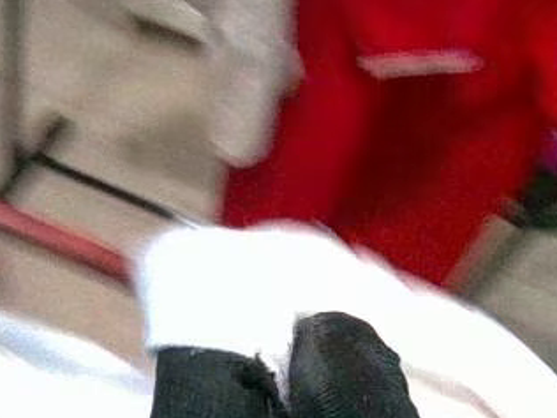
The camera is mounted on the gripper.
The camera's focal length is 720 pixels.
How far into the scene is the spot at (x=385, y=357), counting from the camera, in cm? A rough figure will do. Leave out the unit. 8
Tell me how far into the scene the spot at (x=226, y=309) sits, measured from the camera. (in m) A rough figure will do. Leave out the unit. 0.08
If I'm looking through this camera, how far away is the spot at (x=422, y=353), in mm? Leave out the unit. 111
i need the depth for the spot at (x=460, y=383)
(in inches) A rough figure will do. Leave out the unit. 5
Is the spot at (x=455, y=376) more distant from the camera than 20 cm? no
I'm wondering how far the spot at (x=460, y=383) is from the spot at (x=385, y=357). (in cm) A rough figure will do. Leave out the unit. 4
